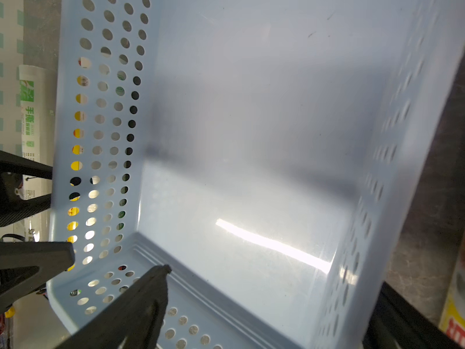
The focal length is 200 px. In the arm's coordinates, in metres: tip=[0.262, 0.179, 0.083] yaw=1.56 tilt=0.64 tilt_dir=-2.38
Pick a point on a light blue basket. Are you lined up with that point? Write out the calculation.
Light blue basket: pixel (271, 107)
Where the gripper would land if lowered straight down: (298, 234)
Offset right in the picture ≈ -0.023 m
Offset up in the picture ≈ 0.098 m
Picture right, in the arm's axes = (cos(yaw), sin(yaw)) = (cos(1.56), sin(1.56)) = (0.011, 1.000)
Picture up, in the arm's axes = (-sin(yaw), cos(yaw)) = (-1.000, 0.011)
Move = offset right · picture right + offset up · picture up = -0.023 · (0.011, 1.000) + 0.098 · (-1.000, 0.011) = (-0.098, -0.022) m
Goal = tip + move = (0.262, 0.179) + (-0.098, -0.022) = (0.164, 0.157) m
Distance to move = √((-0.098)² + (-0.022)²) = 0.100 m
Lined up (within 0.02 m)? 0.100 ≥ 0.02, so no
